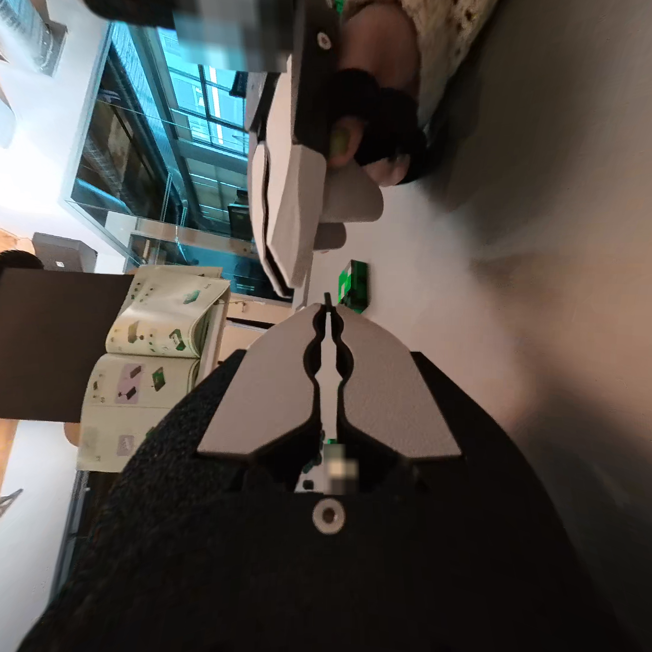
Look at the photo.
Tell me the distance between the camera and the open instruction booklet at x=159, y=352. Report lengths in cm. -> 48.2
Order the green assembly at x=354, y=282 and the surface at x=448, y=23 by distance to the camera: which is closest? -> surface at x=448, y=23
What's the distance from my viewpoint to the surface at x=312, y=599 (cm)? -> 4.0
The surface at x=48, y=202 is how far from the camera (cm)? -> 225.4
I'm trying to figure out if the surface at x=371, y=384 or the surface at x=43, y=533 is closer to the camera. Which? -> surface at x=371, y=384
